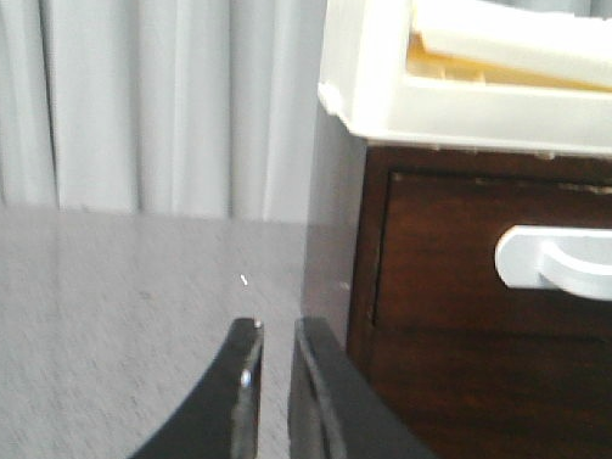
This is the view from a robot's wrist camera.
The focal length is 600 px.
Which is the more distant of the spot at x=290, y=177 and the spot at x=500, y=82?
the spot at x=290, y=177
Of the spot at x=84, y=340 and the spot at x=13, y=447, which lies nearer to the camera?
the spot at x=13, y=447
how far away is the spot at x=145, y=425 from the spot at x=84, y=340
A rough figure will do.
~13 centimeters
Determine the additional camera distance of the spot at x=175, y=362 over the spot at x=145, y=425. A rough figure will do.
~8 centimeters
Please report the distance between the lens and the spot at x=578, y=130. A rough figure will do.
~29 centimeters
